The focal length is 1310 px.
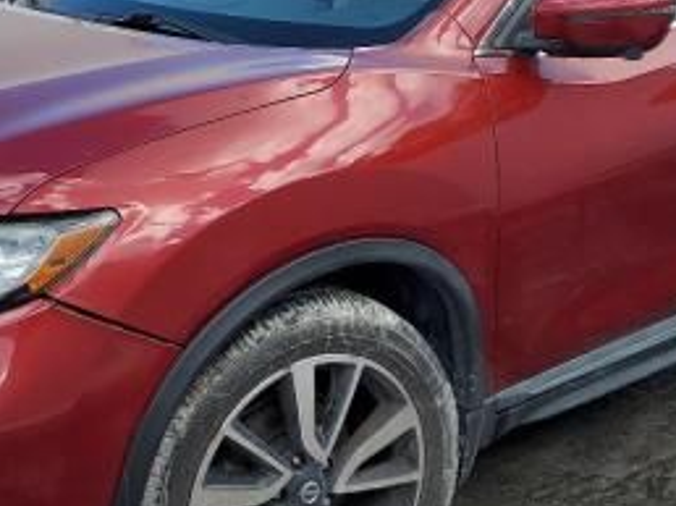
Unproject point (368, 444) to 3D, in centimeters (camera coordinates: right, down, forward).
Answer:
(6, 39, 272)

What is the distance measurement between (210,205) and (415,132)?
1.75 ft

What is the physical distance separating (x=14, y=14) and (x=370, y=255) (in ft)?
3.96

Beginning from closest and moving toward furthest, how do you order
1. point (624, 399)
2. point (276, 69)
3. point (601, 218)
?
1. point (276, 69)
2. point (601, 218)
3. point (624, 399)

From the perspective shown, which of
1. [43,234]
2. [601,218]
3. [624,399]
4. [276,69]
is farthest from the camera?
[624,399]

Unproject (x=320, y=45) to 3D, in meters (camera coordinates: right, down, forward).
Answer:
(-0.04, -0.44, 2.78)

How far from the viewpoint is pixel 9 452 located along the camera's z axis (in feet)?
7.09

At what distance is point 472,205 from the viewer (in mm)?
2780

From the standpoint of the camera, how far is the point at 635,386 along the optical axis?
14.1 feet

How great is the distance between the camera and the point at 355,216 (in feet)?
8.36

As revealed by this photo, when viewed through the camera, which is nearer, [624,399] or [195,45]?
[195,45]

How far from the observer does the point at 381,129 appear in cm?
260

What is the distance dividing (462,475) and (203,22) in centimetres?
121

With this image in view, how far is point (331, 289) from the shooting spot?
2.64 metres

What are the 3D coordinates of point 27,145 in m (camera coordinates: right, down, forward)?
(-0.54, -0.19, 2.26)

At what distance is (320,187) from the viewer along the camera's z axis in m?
2.48

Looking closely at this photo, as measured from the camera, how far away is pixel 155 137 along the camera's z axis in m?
2.33

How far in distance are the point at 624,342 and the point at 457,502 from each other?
618 mm

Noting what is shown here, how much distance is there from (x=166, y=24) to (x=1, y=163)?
2.95 ft

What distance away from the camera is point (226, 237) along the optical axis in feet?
7.69

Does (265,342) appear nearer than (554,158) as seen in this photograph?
Yes

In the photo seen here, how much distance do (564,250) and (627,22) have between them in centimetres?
56

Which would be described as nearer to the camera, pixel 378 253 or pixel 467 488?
pixel 378 253
